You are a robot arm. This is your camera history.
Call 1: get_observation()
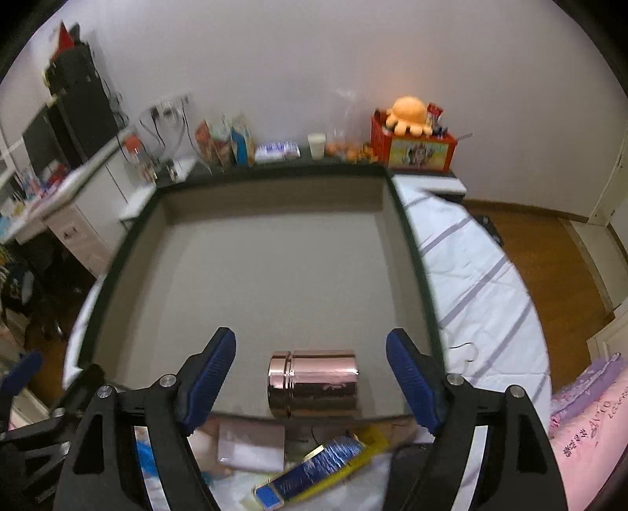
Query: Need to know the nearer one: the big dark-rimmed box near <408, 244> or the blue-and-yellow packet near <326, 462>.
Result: blue-and-yellow packet
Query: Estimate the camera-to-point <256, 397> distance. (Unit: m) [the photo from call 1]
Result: 0.16
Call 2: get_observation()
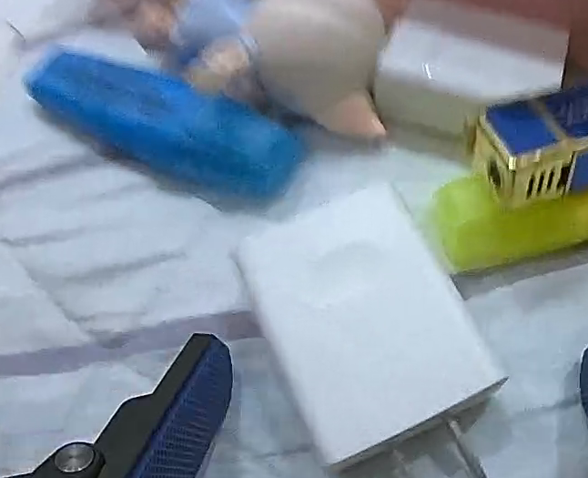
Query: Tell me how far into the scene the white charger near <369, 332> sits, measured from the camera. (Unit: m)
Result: 0.11
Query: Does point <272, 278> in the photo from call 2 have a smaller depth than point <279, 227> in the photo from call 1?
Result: Yes
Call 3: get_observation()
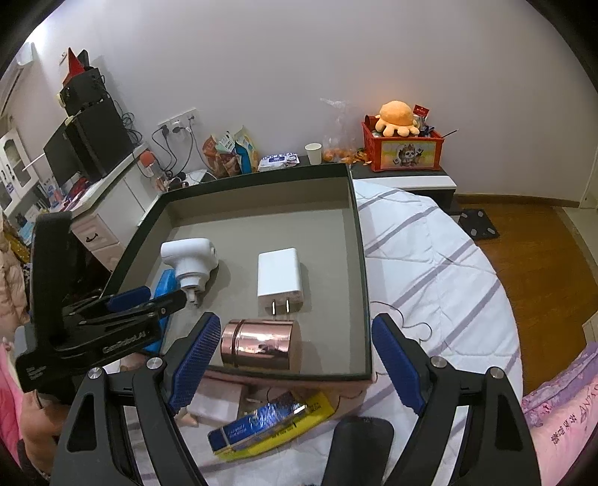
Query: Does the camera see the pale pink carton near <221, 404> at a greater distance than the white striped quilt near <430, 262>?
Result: No
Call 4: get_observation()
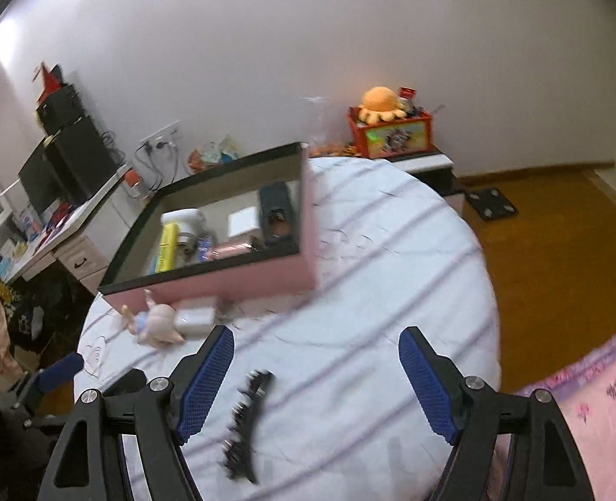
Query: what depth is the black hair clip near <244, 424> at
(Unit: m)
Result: 0.16
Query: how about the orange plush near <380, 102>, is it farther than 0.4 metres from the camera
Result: Yes
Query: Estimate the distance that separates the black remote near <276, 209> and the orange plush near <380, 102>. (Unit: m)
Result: 0.85
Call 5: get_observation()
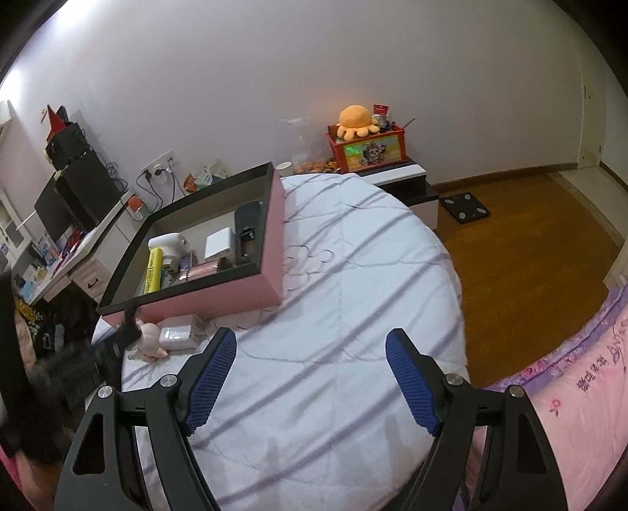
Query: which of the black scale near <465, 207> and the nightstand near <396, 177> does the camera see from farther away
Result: black scale
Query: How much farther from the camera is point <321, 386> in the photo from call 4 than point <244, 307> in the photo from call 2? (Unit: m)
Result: 0.05
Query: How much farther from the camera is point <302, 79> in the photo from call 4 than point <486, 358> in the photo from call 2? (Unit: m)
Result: 0.90
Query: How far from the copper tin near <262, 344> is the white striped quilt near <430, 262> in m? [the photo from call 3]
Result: 0.18
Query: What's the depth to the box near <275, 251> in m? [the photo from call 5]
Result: 0.26
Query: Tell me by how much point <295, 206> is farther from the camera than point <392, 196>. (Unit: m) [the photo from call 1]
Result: 0.06
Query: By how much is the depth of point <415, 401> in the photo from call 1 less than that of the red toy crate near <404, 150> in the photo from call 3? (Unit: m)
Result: 0.72
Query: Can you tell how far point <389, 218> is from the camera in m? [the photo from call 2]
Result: 0.11
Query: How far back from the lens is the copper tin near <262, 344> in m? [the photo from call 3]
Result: 0.15
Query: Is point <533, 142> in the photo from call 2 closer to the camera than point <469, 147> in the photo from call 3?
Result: Yes
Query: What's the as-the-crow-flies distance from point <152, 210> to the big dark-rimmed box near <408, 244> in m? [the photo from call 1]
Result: 0.29
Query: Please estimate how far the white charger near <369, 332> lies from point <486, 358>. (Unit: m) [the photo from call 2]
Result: 0.02
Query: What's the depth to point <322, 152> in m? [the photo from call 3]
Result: 0.99
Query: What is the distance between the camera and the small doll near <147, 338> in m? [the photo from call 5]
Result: 0.22
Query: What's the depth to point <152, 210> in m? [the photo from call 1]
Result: 0.25
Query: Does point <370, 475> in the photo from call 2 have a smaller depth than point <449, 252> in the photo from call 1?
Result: Yes
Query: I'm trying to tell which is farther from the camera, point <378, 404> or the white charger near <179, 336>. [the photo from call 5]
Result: white charger near <179, 336>
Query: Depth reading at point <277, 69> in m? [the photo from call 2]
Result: 0.14
